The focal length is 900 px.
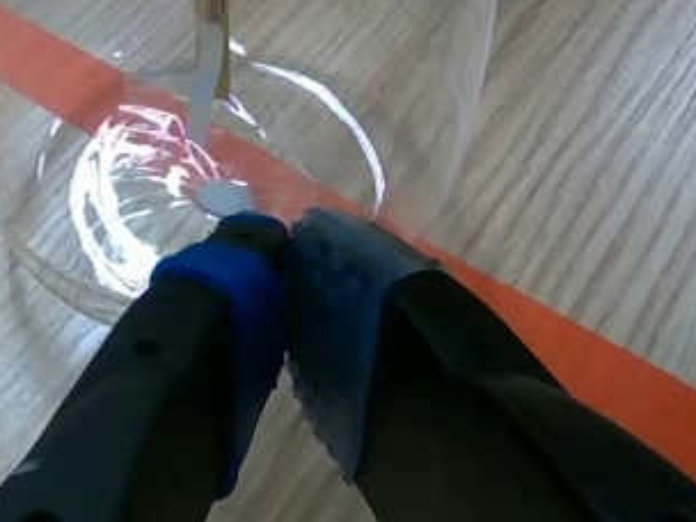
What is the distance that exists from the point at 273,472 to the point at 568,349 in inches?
2.44

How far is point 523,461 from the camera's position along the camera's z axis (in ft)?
0.264

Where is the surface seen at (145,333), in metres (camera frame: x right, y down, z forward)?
(-0.022, 0.008, 0.094)

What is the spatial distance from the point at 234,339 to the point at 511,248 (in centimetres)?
9.7

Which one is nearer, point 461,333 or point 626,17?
point 461,333

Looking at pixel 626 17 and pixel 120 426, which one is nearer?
pixel 120 426

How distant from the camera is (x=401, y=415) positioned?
0.335 ft

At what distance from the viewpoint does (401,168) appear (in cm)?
19.7

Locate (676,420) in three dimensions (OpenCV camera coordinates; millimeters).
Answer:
(59, 29, 175)

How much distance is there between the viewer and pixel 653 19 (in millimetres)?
236

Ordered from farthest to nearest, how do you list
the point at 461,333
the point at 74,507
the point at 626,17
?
1. the point at 626,17
2. the point at 461,333
3. the point at 74,507

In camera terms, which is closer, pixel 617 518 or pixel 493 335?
pixel 617 518

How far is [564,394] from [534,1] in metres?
0.171

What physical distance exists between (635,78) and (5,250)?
15.1cm

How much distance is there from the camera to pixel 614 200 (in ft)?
0.662

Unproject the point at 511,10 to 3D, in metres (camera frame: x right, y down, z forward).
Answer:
(0.041, -0.064, 0.234)

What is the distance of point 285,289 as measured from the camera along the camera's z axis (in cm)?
12.1

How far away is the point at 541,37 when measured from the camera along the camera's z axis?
22.8 centimetres

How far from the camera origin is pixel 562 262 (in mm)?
192

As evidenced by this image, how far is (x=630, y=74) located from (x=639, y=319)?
0.069 metres

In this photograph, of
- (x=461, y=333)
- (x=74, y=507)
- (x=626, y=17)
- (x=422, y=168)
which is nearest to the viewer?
(x=74, y=507)

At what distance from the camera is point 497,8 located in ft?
0.766

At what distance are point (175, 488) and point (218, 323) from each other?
0.021 m
